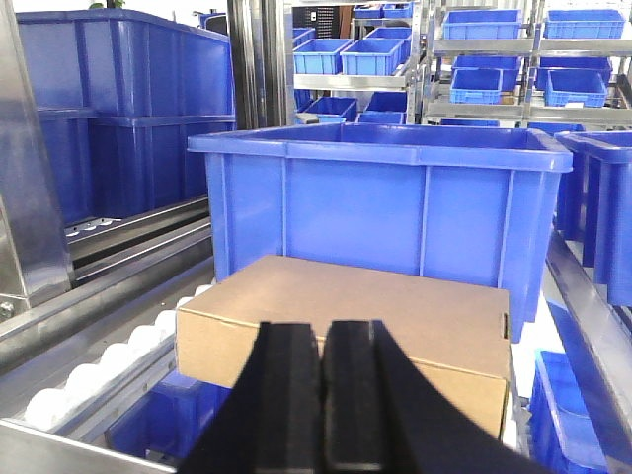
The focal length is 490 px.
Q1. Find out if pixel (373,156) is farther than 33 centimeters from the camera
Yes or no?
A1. yes

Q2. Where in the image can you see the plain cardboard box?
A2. (363,296)

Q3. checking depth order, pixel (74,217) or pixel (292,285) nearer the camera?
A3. pixel (292,285)

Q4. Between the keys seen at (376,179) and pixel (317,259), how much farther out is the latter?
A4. keys not found

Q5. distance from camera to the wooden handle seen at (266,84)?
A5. not found

